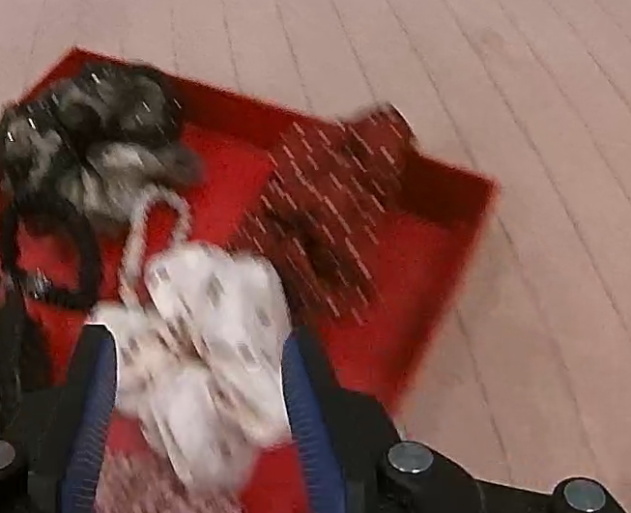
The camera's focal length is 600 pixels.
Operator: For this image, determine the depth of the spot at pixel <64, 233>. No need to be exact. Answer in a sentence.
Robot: The spot at pixel <64, 233> lies at roughly 9 inches from the camera.
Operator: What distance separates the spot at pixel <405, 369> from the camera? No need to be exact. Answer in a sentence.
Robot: The estimated depth of the spot at pixel <405, 369> from the camera is 9 inches.
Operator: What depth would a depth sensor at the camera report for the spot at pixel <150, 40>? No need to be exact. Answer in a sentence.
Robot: In this image, the depth of the spot at pixel <150, 40> is roughly 14 inches.
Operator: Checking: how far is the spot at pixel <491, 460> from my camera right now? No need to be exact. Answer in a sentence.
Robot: By my estimate, the spot at pixel <491, 460> is 8 inches from the camera.
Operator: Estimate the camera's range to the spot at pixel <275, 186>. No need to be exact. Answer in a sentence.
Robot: From where the picture was taken, the spot at pixel <275, 186> is about 8 inches away.
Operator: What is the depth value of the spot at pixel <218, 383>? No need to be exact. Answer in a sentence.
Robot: The depth of the spot at pixel <218, 383> is 7 inches.
